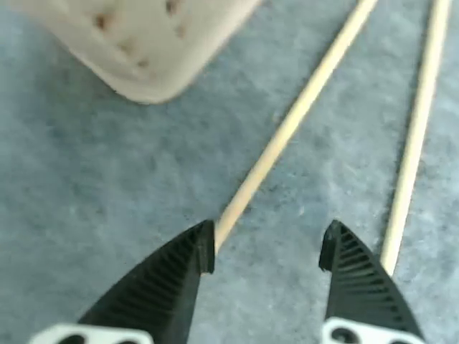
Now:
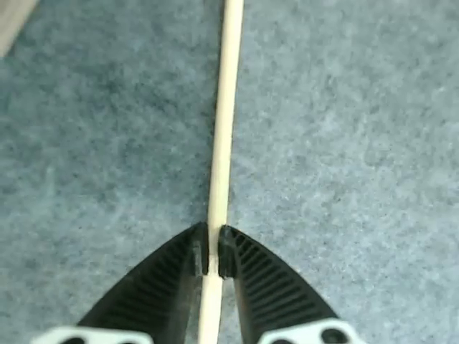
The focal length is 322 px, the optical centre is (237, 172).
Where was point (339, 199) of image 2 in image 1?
out of view
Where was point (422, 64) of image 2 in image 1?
out of view
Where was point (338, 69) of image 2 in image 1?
out of view
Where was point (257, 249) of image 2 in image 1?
on the gripper
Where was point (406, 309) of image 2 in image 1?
out of view
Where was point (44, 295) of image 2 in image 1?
[251, 238]
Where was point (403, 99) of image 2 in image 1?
out of view
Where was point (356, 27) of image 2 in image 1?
out of view
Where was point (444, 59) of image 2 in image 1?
out of view
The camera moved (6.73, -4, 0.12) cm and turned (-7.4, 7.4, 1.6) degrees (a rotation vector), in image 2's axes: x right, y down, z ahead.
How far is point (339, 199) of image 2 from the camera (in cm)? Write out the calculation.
In image 1: out of view, so can't triangulate
Depth ≈ 14.5 cm
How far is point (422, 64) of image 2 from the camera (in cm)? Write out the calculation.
In image 1: out of view, so can't triangulate
Depth ≈ 14.2 cm
